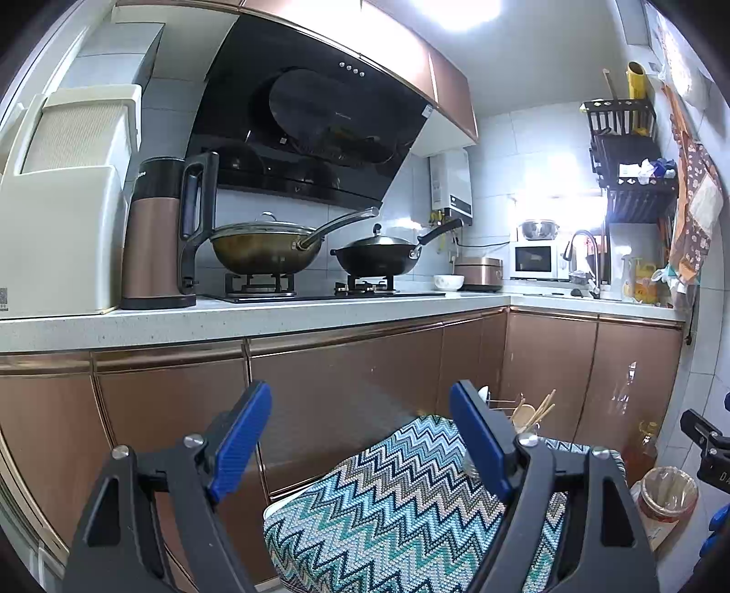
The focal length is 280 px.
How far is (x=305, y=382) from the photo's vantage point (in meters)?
0.490

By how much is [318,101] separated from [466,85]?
1158 mm

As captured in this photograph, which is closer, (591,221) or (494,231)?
(591,221)

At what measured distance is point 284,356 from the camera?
46.0cm

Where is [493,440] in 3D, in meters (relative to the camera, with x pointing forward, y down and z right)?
(0.080, 0.046, 0.045)

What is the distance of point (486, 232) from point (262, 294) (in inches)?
64.77

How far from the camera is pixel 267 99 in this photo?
623 mm

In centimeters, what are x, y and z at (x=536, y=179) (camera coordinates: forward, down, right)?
(145.8, -84.7, 117.0)

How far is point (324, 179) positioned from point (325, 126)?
0.285 metres

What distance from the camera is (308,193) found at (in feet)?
3.387

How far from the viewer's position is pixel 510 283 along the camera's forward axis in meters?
1.662

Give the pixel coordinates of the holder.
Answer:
[471, 465]

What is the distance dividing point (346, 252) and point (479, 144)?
63.11 inches

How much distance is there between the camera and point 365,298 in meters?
0.701

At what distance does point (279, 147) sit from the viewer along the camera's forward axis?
2.662 ft

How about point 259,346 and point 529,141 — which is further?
point 529,141

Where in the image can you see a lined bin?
(669, 495)

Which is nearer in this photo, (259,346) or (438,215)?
(259,346)

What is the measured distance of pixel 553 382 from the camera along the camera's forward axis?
3.325 feet
